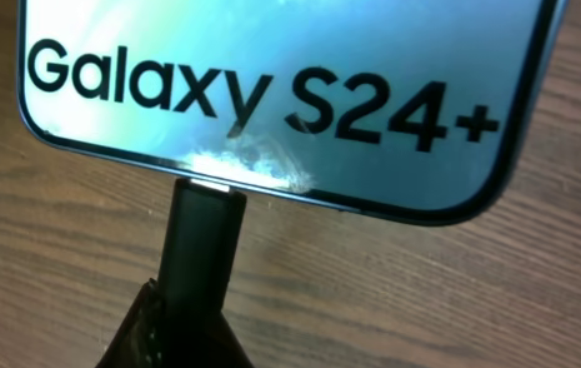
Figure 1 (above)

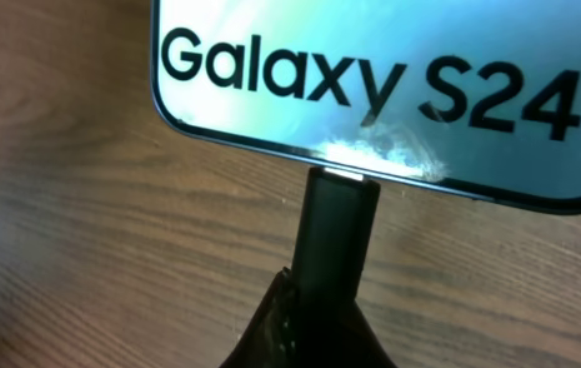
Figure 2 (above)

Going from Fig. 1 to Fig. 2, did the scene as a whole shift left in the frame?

No

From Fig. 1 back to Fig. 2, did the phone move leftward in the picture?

No

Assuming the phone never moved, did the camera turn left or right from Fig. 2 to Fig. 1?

Right

